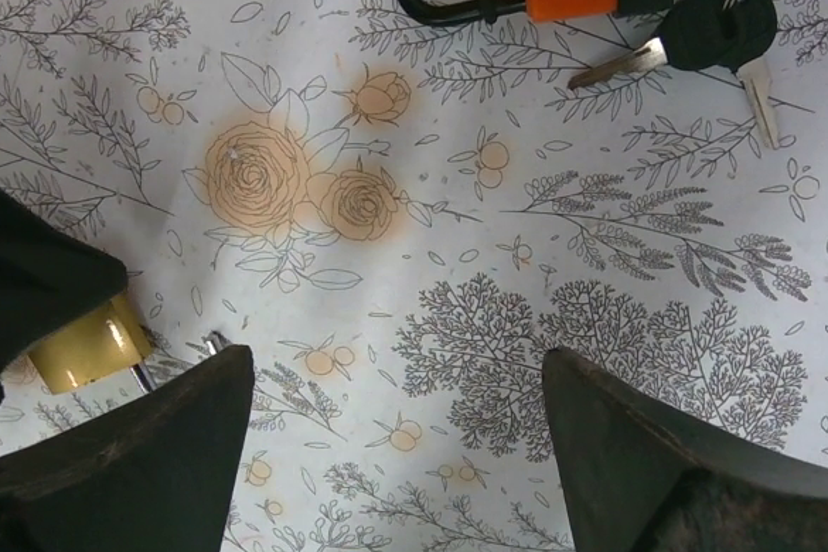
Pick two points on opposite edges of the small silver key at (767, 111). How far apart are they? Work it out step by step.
Real span ≈ 2.8 cm
Endpoints: (748, 62), (778, 140)
Span in the image = √((778 − 748)² + (140 − 62)²) = 84 px
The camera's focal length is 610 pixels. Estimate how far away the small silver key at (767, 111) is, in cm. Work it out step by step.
Distance from the camera = focal length × real span / span in the image = 610 × 2.8 / 84 = 20.3 cm
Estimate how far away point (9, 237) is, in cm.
19.1
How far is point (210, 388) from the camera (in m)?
0.117
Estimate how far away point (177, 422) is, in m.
0.101
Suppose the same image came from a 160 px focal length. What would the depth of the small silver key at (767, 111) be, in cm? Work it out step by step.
Distance from the camera = focal length × real span / span in the image = 160 × 2.8 / 84 = 5.3 cm
